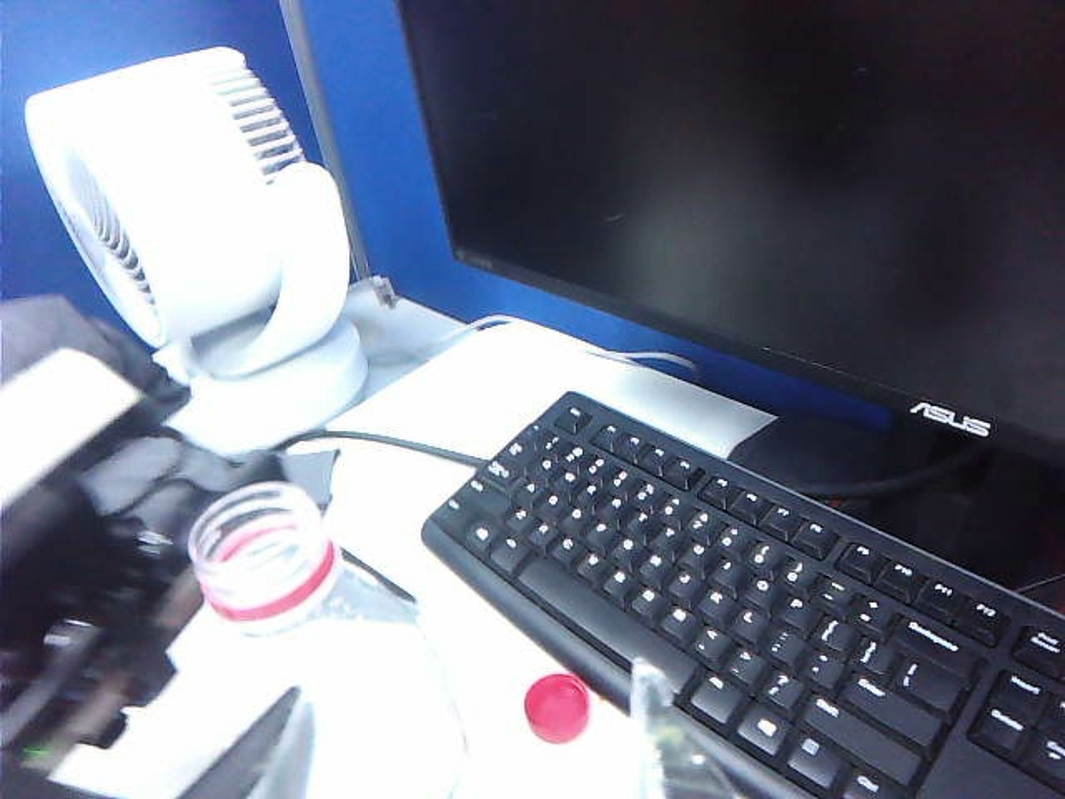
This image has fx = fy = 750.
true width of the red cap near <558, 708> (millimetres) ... 32
